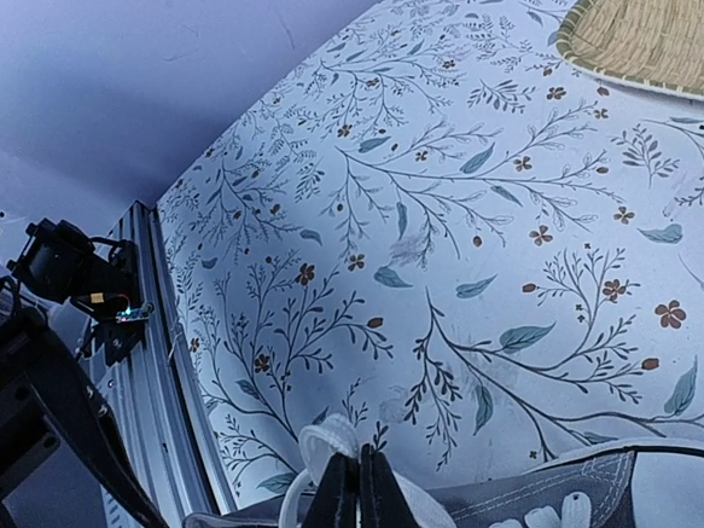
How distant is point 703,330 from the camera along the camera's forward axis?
6.08 inches

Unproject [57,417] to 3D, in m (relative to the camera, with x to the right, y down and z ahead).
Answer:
(-0.107, 0.056, 0.116)

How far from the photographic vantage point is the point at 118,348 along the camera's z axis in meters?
0.407

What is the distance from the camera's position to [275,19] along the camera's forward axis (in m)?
0.567

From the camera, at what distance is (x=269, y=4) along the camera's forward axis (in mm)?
546

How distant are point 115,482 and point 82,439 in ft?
0.064

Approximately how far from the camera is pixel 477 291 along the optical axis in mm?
238

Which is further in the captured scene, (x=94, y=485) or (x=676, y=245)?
(x=94, y=485)

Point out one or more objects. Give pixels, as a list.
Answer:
- white lace (327,439)

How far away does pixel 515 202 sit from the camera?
255 mm

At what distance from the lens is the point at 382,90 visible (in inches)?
15.92

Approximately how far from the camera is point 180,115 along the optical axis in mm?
587

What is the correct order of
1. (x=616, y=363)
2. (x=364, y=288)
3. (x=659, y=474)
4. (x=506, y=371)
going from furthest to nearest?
(x=364, y=288) > (x=506, y=371) > (x=616, y=363) > (x=659, y=474)

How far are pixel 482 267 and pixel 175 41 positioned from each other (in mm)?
552

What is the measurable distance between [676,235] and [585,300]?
2.76 inches

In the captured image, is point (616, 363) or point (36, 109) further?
point (36, 109)

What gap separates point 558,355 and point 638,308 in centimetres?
5.1

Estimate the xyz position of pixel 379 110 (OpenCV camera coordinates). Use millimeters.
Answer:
(27, -151, 386)
